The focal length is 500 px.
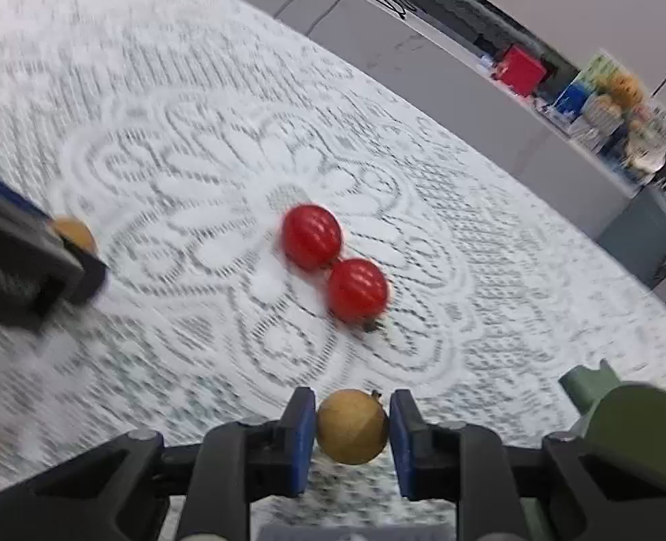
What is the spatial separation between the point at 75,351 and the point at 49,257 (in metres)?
0.094

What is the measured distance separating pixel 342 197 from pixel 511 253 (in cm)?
15.8

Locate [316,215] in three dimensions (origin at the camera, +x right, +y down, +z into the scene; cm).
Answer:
(-0.8, -2.7, 25.1)

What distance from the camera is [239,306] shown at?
22.1 centimetres

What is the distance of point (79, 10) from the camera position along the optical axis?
335 millimetres

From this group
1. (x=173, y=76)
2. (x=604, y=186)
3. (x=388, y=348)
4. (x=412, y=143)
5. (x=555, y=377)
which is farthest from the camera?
(x=604, y=186)

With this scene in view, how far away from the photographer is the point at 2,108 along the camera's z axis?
22.6 centimetres

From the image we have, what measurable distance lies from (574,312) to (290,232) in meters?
0.263

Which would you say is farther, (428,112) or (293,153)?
(428,112)

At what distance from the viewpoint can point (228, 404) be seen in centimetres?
18.5

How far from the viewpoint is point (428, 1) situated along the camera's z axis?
159.3cm

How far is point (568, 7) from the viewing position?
1398mm

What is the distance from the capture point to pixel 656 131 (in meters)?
1.459

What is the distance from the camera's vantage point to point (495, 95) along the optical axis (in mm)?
1413

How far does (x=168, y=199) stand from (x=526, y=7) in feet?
5.396

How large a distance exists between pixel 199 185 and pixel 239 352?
0.340 feet

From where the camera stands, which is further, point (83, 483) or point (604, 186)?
point (604, 186)

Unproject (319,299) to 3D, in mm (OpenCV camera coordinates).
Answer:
(-7, 14, 248)

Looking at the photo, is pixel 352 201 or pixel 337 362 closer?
pixel 337 362

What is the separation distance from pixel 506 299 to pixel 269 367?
0.199 metres

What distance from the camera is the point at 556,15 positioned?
1433mm

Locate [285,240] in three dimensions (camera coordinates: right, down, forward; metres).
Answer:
(-0.024, -0.015, 0.253)

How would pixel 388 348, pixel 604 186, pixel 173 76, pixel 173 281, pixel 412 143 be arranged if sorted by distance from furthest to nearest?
pixel 604 186 > pixel 412 143 > pixel 173 76 > pixel 388 348 > pixel 173 281
